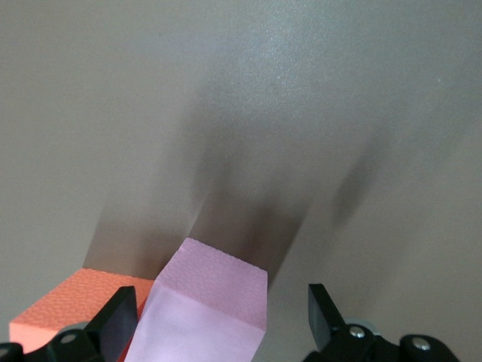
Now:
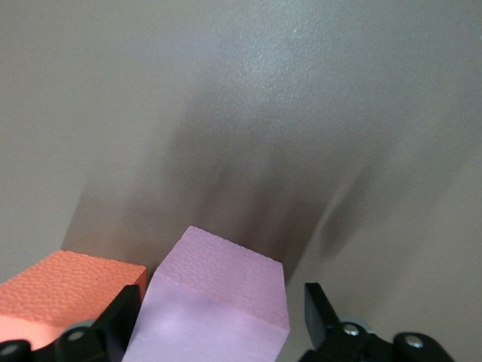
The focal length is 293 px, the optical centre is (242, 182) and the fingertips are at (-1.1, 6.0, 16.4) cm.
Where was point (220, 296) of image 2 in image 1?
[209, 301]
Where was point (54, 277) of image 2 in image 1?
[79, 293]
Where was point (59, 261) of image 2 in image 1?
[82, 278]
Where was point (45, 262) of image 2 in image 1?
[70, 279]
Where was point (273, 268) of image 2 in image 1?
[258, 276]
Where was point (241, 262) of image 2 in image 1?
[230, 270]
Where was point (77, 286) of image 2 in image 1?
[99, 301]
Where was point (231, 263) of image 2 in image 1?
[221, 272]
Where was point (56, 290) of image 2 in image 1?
[82, 305]
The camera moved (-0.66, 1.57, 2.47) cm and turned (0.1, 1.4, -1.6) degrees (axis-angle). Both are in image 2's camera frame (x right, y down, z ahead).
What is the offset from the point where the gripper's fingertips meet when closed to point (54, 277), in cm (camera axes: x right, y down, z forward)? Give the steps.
In image 1: (79, 293)
Lens distortion: small
Corrected for the turn = (79, 293) rotated by (-0.1, -1.4, 1.6) degrees = (66, 290)
Parallax in y = 290 − 277 = 13 px
Pixels from centre = 290 − 182 = 108 px
Depth = (focal length × move down − pixels from centre × move ahead) / parallax = (293 × 1.57 − 108 × 2.47) / 13 = (460.01 − 266.76) / 13 = 193.25 / 13 = 14.9 cm
Right of the camera ≈ -9.8 cm
Down from the camera ≈ 4.9 cm
From the fingertips = (right, down, depth) − fingertips = (-9.8, 4.9, 14.9) − (-1.1, 6.0, 16.4) = (-8.7, -1.1, -1.5) cm
Between the fingers? no
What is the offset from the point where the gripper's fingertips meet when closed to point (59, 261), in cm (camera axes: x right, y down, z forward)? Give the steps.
In image 1: (82, 278)
Lens distortion: small
Corrected for the turn = (82, 278) rotated by (-0.1, -1.4, 1.6) degrees = (70, 275)
Parallax in y = 275 − 261 = 14 px
Pixels from centre = 275 − 182 = 93 px
Depth = (focal length × move down − pixels from centre × move ahead) / parallax = (293 × 1.57 − 93 × 2.47) / 14 = (460.01 − 229.71) / 14 = 230.3 / 14 = 16.4 cm
Right of the camera ≈ -10.4 cm
Down from the camera ≈ 4.5 cm
From the fingertips = (right, down, depth) − fingertips = (-10.4, 4.5, 16.4) − (-1.1, 6.0, 16.4) = (-9.3, -1.5, 0.0) cm
Between the fingers? no
